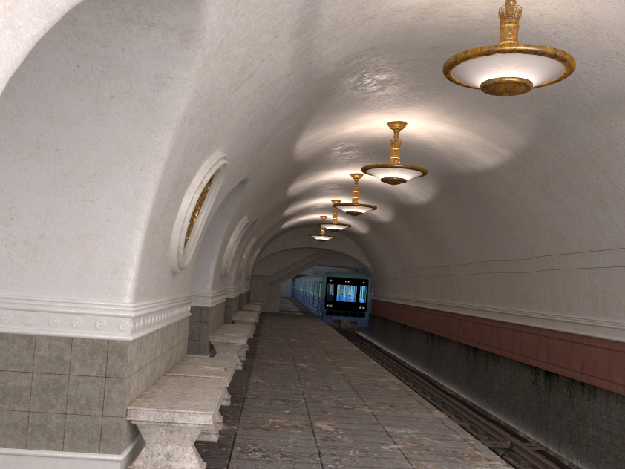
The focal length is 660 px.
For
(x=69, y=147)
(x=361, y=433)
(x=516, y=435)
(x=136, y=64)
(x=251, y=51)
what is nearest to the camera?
(x=136, y=64)

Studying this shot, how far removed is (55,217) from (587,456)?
8360 mm

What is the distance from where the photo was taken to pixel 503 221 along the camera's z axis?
39.5 feet

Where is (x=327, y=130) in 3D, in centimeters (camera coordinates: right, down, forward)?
(23, -156, 989)

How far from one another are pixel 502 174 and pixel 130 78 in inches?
308

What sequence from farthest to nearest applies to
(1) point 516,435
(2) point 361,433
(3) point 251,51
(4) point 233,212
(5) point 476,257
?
(5) point 476,257 > (1) point 516,435 > (4) point 233,212 > (2) point 361,433 > (3) point 251,51

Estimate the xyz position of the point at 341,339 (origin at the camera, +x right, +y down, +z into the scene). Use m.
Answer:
(0.78, 2.87, 17.93)

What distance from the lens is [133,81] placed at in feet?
13.2

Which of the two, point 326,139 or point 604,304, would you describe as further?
point 326,139

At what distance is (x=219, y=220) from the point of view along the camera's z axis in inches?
406

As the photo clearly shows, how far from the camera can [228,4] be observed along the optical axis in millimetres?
3677

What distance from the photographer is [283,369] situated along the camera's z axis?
35.6 feet

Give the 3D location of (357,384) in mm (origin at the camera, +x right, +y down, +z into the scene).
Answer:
(669, 2243, 9794)

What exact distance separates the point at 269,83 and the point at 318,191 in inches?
459

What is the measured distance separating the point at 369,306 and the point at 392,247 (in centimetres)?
732

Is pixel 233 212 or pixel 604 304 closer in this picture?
pixel 604 304

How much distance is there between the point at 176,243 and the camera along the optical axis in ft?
18.8

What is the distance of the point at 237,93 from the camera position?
17.3 feet

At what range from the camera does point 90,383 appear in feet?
14.7

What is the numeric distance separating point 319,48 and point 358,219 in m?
17.3

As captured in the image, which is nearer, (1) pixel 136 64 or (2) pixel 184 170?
(1) pixel 136 64

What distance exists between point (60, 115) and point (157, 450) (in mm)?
2396

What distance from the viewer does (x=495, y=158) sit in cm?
1030
